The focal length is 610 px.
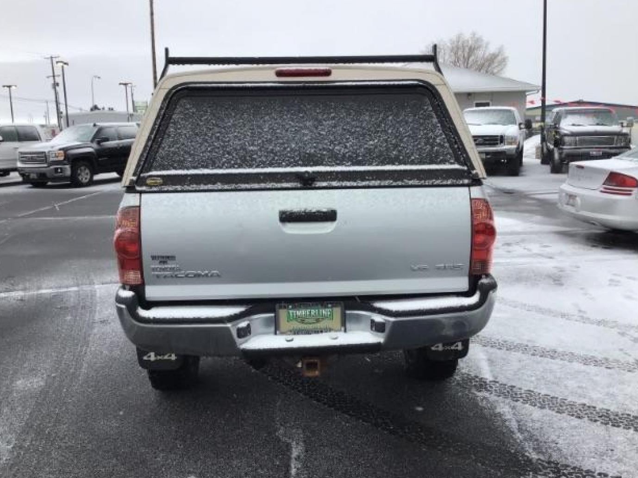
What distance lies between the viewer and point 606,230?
9831mm

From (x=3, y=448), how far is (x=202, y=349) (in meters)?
1.27

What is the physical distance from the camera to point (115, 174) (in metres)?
25.7

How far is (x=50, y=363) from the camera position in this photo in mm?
4650

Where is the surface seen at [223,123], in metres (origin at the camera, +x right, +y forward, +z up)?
(-0.51, 3.29, 0.62)

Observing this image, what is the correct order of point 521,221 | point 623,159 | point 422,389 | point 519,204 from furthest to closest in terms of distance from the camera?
point 519,204 > point 521,221 > point 623,159 > point 422,389

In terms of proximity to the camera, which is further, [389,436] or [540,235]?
[540,235]

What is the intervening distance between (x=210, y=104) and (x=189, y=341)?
127 centimetres

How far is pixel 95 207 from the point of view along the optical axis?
14.0m

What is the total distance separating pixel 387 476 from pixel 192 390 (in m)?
1.60

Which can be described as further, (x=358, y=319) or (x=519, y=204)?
(x=519, y=204)

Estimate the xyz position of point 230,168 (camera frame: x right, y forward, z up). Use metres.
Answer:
(-0.46, 3.19, 0.37)

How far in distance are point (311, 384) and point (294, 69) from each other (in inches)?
82.5

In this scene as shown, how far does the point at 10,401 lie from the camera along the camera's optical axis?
3.97m

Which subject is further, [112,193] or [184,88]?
[112,193]

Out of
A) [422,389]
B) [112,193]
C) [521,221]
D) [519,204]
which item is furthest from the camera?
[112,193]

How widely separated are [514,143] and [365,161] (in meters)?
16.6

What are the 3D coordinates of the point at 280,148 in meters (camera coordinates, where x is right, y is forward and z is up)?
(-0.21, 3.27, 0.48)

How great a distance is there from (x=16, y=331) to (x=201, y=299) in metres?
3.10

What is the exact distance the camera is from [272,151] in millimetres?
3260

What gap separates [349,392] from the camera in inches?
159

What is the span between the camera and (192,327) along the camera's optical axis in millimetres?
3122

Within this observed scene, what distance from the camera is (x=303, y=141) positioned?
3.29 meters
